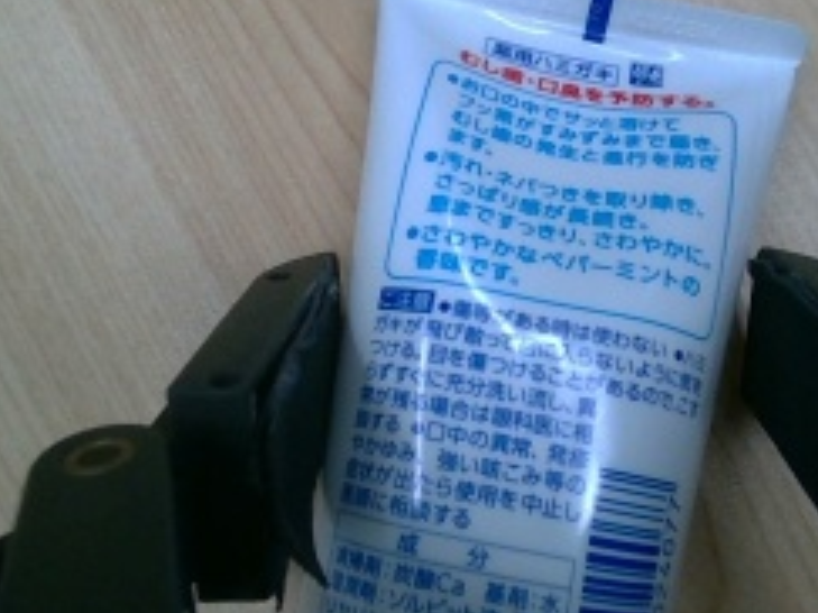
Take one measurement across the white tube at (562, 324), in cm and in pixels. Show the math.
Actual size: about 4.2 cm
Edge pixels: (349, 298), (723, 344)
Size in the image = sqrt((723 - 349)^2 + (344 - 298)^2) = 377 px
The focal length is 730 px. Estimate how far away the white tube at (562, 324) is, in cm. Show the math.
Distance from the camera = focal length * actual size / size in the image = 730 * 4.2 / 377 = 8.1 cm
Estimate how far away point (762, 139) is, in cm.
9.0
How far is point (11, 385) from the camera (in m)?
0.107
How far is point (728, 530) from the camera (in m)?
0.105
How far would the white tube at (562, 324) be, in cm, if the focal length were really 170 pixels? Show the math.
Distance from the camera = focal length * actual size / size in the image = 170 * 4.2 / 377 = 1.9 cm
